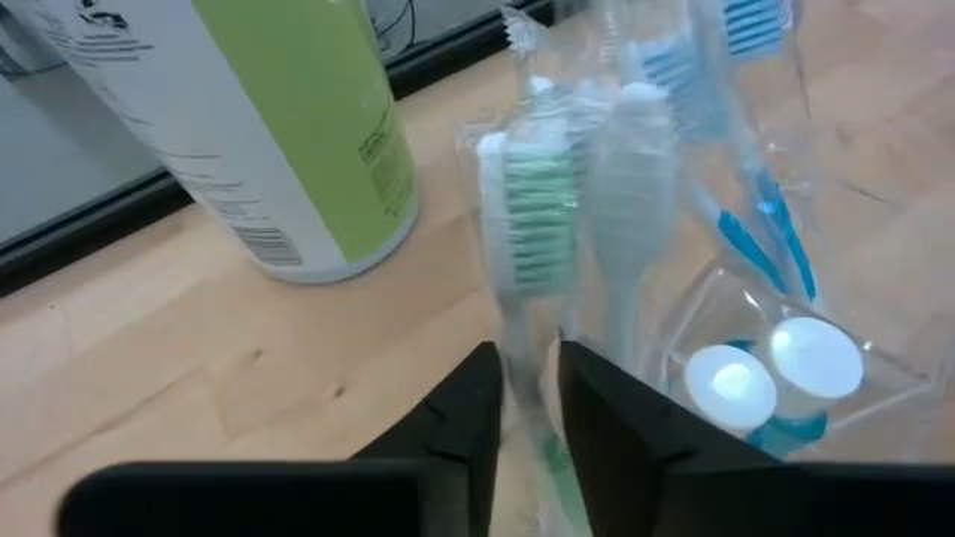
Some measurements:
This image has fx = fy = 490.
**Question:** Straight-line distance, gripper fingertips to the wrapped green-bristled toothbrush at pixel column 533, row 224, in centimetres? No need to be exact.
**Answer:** 3 cm

